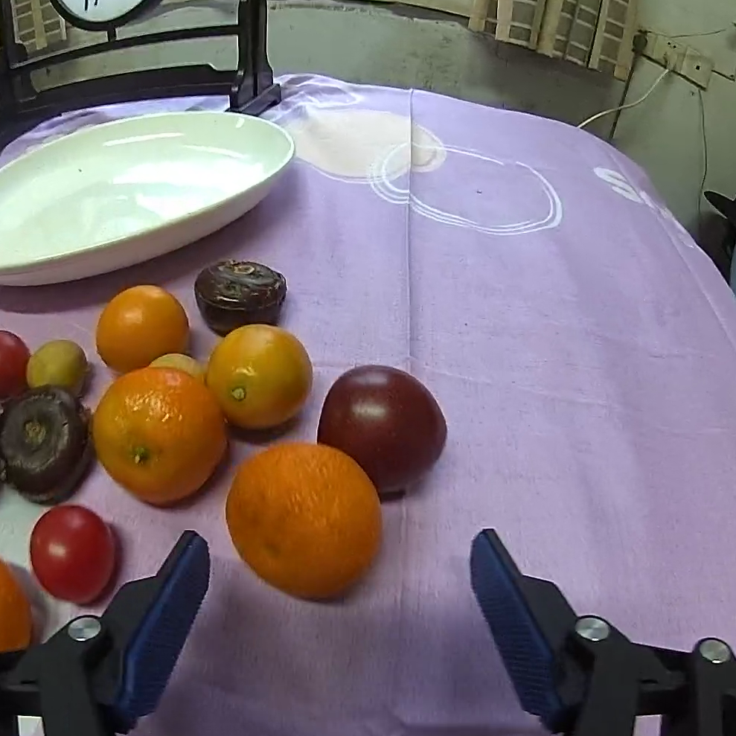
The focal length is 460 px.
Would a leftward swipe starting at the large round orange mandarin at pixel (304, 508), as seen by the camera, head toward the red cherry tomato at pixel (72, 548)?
Yes
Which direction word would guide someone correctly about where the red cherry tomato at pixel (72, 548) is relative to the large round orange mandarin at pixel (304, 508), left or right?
Left
